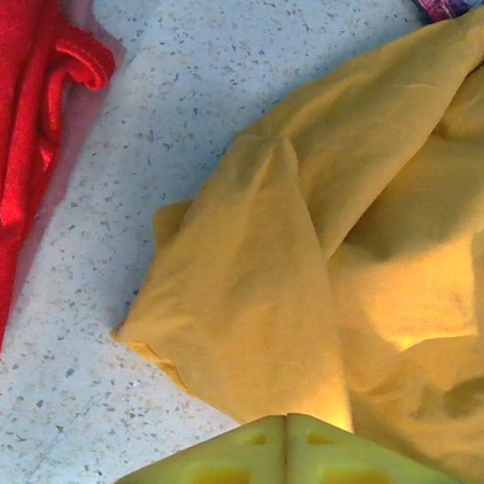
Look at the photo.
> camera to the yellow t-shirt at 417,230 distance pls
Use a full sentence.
In this image, the depth of the yellow t-shirt at 417,230 is roughly 22.9 cm.
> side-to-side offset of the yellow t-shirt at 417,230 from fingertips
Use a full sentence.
The sideways correction needed to align the end effector with the yellow t-shirt at 417,230 is 6.7 cm right.
